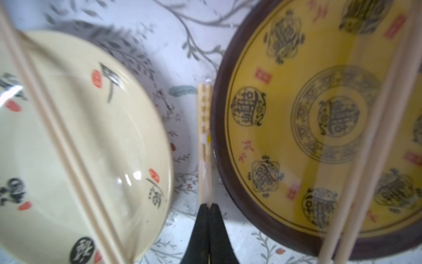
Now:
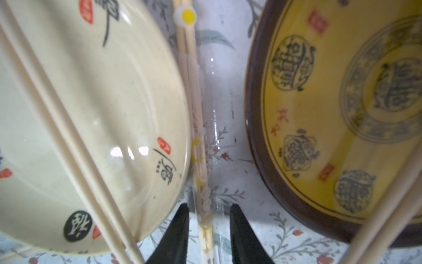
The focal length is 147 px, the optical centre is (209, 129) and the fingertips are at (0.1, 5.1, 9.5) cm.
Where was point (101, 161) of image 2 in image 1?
[103, 191]
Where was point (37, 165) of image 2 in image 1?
[52, 197]
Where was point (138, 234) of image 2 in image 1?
[132, 256]
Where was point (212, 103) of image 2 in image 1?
[191, 138]
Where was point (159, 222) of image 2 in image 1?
[150, 244]
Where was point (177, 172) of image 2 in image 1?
[164, 198]
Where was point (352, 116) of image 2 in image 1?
[304, 142]
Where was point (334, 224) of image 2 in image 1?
[305, 239]
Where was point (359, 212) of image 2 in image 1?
[327, 227]
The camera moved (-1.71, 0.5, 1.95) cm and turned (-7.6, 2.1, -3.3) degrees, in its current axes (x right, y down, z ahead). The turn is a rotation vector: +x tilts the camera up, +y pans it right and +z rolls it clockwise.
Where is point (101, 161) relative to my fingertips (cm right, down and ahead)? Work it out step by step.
Same point in image 1: (103, 191)
Lens distortion: small
With the camera's turn undone = (103, 191) rotated by (7.6, -2.1, 3.3) degrees = (97, 164)
Shift in x = 97 − 101 = -4 px, too small to triangulate
Estimated depth ≈ 9.0 cm
Right of the camera ≈ -6.6 cm
Down from the camera ≈ 1.8 cm
From the fingertips = (right, down, depth) − fingertips = (-6.6, 1.8, 9.0) − (0.1, 5.1, 9.5) = (-6.7, -3.3, -0.5) cm
Between the fingers? no
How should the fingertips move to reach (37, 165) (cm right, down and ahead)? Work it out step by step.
Same point in image 1: (52, 197)
Lens distortion: small
With the camera's turn undone = (52, 197) rotated by (7.6, -2.1, 3.3) degrees = (45, 168)
Shift in x = 45 − 37 = 8 px, too small to triangulate
Estimated depth ≈ 9.4 cm
Right of the camera = (x − centre x) × depth / focal length = (37 − 209) × 9.4 / 147 = -11.0 cm
Down from the camera = (y − centre y) × depth / focal length = (165 − 129) × 9.4 / 147 = 2.3 cm
From the fingertips = (right, down, depth) − fingertips = (-11.0, 2.3, 9.4) − (0.1, 5.1, 9.5) = (-11.1, -2.8, -0.1) cm
Between the fingers? no
